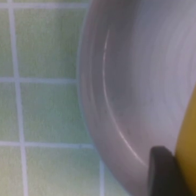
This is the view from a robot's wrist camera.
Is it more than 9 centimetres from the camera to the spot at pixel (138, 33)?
yes
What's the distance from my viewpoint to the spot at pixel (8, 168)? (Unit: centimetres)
20.7 centimetres
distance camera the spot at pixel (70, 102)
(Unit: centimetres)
19.3 centimetres
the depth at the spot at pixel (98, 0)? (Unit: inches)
6.9 inches
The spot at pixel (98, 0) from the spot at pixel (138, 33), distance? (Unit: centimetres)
2.7 centimetres
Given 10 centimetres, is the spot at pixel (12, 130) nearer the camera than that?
no
